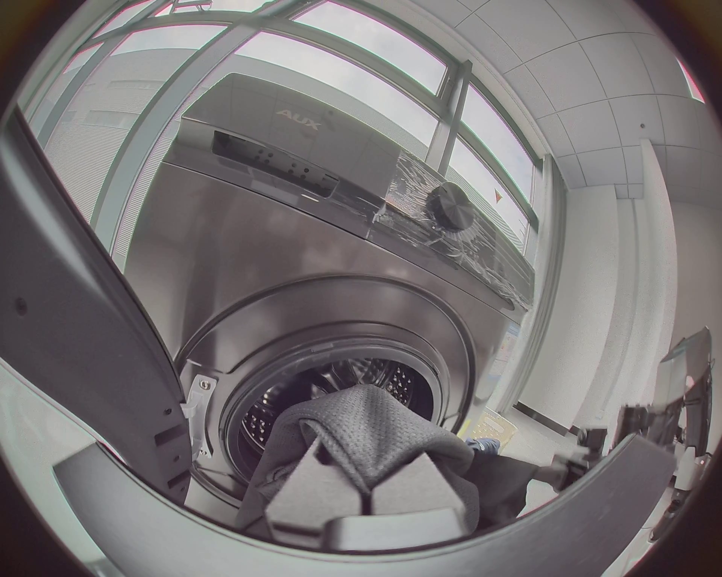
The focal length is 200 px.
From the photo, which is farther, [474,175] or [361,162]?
[474,175]

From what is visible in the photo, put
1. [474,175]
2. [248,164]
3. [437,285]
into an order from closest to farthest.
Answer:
[248,164]
[437,285]
[474,175]

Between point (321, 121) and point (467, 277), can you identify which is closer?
point (321, 121)

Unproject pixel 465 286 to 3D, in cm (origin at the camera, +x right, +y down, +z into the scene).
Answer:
(13.6, -0.3, 23.5)

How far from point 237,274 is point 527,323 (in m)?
2.074

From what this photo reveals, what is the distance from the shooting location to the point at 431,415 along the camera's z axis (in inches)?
10.56

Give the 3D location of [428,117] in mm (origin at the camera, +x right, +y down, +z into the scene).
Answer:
(478, -1214, 1058)

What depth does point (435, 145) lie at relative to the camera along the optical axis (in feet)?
3.419

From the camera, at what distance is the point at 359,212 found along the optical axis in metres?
0.173

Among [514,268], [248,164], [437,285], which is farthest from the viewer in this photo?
[514,268]

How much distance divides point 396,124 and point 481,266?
127.1cm

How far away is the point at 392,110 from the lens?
965mm

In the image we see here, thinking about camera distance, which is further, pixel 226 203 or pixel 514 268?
pixel 514 268

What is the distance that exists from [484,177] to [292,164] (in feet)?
5.813

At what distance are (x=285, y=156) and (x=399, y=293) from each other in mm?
174

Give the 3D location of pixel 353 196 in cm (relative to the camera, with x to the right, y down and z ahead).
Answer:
(-0.7, -8.3, 16.7)

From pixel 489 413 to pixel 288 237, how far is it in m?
1.082

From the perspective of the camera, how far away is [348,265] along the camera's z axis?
18.2cm

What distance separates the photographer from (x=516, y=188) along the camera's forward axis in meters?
1.416

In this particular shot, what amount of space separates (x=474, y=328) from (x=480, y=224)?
14.9 cm

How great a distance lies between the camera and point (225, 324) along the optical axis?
155mm

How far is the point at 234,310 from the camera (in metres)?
0.156

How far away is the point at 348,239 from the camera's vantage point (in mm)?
176
